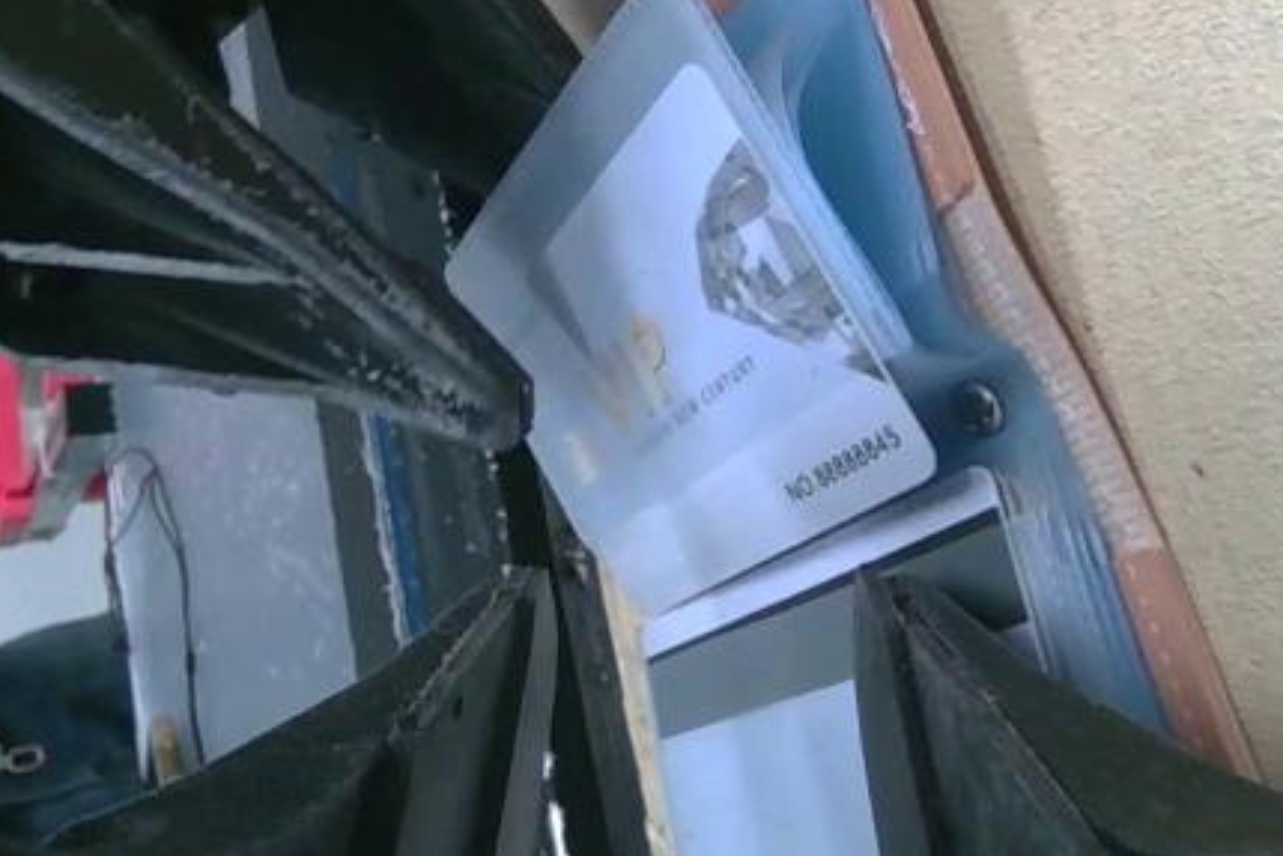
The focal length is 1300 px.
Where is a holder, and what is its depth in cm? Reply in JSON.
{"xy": [1063, 389], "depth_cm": 14.3}
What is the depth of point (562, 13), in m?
0.218
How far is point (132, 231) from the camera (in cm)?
16.8
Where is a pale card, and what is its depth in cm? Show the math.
Pixel: (750, 329)
Edges: (556, 106), (804, 541)
Size in pixels = √((804 - 556)² + (541 - 106)²) = 501 px
Physical size ≈ 6.7 cm
Distance from the camera = focal length × physical size / size in pixels = 1300 × 6.7 / 501 = 17.4 cm
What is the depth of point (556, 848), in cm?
27.0
